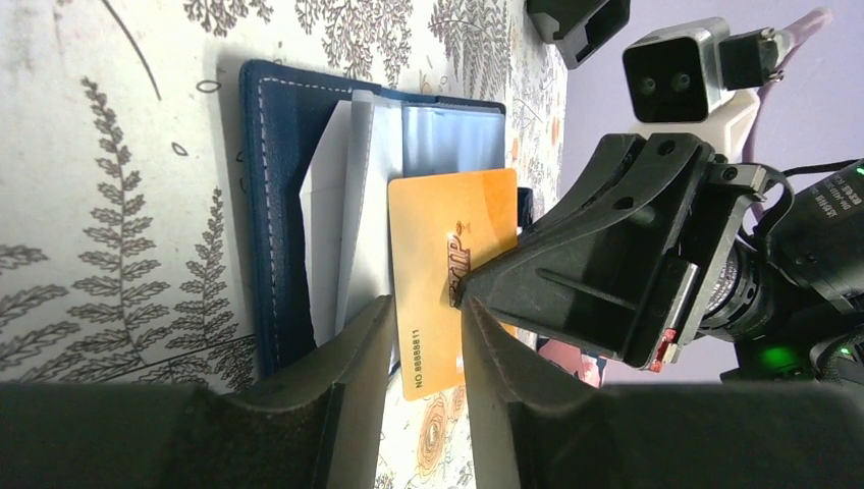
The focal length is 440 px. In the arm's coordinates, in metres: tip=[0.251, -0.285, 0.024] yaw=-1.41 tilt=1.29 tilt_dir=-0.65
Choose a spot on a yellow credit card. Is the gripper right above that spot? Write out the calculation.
Yellow credit card: pixel (451, 209)
Spot straight below the gripper: (402, 301)
Offset right in the image ≈ 0.015 m
Offset up in the image ≈ 0.032 m
Image right, in the arm's axes = (cos(yaw), sin(yaw)) = (cos(-1.41), sin(-1.41)) = (0.160, -0.987)
Image up, in the arm's axes = (-sin(yaw), cos(yaw)) = (0.987, 0.160)
Move = offset right × image right + offset up × image up = 0.015 × (0.160, -0.987) + 0.032 × (0.987, 0.160) = (0.034, -0.010) m
Target = tip + move = (0.251, -0.285) + (0.034, -0.010) = (0.285, -0.295) m
Distance to move = √(0.034² + (-0.010)²) = 0.035 m
Lined up (within 0.02 m)? 0.035 ≥ 0.02, so no
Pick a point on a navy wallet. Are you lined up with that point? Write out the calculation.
Navy wallet: pixel (289, 96)
Spot straight below the gripper: (402, 301)
Offset right in the image ≈ -0.047 m
Offset up in the image ≈ 0.061 m
Image right, in the arm's axes = (cos(yaw), sin(yaw)) = (cos(-1.41), sin(-1.41)) = (0.160, -0.987)
Image up, in the arm's axes = (-sin(yaw), cos(yaw)) = (0.987, 0.160)
Move = offset right × image right + offset up × image up = -0.047 × (0.160, -0.987) + 0.061 × (0.987, 0.160) = (0.053, 0.056) m
Target = tip + move = (0.251, -0.285) + (0.053, 0.056) = (0.304, -0.229) m
Distance to move = √(0.053² + 0.056²) = 0.077 m
Lined up (within 0.02 m)? 0.077 ≥ 0.02, so no
